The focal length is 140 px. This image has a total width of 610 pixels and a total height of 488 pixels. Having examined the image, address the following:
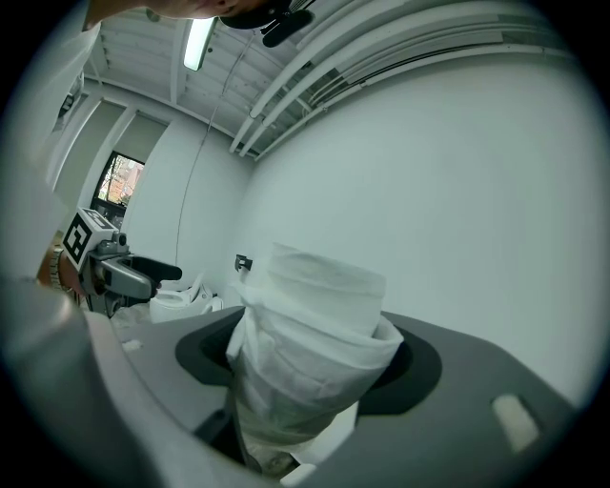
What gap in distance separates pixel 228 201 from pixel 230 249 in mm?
761

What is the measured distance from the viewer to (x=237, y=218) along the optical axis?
6.740 ft

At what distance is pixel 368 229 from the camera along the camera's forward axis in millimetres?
551

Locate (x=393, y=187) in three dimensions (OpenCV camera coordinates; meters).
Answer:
(0.352, -0.217, 0.514)

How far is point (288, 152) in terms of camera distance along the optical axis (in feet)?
4.583

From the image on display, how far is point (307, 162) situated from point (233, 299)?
1455 millimetres

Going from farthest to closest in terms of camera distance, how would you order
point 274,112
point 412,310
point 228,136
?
point 228,136
point 274,112
point 412,310

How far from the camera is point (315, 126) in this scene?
1.173 metres

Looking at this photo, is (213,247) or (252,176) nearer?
(213,247)

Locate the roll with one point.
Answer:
[311, 333]

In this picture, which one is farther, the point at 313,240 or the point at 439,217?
the point at 313,240

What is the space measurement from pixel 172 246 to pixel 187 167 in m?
1.148

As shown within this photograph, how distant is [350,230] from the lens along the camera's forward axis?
0.614 metres

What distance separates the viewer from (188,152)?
1.566m

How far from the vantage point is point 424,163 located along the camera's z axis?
1.414ft

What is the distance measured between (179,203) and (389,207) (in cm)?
239.1

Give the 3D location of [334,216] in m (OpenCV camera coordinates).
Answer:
(0.139, -0.119, 0.702)

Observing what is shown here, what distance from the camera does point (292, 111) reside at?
1436 mm
